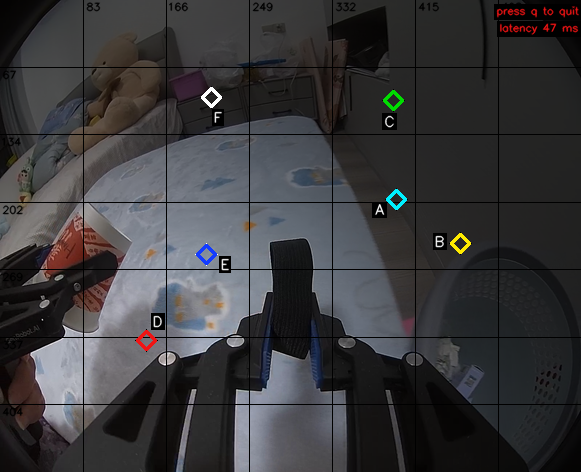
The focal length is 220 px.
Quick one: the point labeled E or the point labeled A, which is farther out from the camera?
The point labeled A.

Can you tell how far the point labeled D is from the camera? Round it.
0.16 m.

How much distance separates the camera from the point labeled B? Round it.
0.50 m.

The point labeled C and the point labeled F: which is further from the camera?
The point labeled F.

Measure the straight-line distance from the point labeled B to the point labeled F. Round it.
1.55 m.

